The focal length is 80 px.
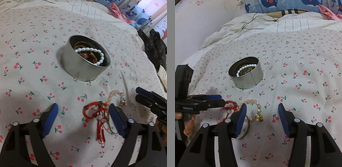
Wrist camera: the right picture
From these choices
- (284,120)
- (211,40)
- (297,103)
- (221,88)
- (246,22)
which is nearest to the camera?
(284,120)

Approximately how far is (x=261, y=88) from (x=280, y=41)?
0.253 meters

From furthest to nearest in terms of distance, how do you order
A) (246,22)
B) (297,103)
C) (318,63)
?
(246,22) > (318,63) > (297,103)

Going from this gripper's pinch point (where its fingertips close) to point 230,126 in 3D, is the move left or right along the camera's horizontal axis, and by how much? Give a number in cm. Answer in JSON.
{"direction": "left", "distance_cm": 3.8}

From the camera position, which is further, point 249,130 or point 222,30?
point 222,30

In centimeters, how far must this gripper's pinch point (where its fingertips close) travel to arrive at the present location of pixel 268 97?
4.0

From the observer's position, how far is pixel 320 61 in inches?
6.34

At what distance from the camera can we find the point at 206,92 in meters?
0.286

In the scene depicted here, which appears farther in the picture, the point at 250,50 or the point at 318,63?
the point at 250,50

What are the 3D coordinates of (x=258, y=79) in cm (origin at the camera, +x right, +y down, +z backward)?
(0.0, -1.0, -21.5)

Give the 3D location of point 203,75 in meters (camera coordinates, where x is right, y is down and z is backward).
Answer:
(-0.341, -0.054, -0.407)

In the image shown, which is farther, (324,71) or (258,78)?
(258,78)

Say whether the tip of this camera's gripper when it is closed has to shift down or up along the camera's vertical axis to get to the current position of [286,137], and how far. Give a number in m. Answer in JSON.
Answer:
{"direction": "down", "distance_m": 0.047}

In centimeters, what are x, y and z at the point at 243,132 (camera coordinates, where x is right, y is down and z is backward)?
(-3.2, 10.2, -14.0)

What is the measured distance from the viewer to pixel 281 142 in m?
0.098

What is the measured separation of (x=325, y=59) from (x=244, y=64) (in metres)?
0.250

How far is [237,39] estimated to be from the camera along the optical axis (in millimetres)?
587

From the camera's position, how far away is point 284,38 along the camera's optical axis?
11.78 inches

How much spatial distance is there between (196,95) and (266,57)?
27.0 centimetres

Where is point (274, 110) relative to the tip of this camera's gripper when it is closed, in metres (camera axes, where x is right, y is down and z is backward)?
(0.021, 0.009, -0.013)

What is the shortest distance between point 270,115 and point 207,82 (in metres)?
0.345

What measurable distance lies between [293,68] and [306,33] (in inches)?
10.48

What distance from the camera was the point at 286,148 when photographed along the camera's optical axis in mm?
87

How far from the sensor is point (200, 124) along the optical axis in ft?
0.553

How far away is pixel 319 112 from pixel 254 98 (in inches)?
5.59

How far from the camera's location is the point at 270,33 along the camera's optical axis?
1.399 feet

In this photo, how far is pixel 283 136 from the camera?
0.105 m
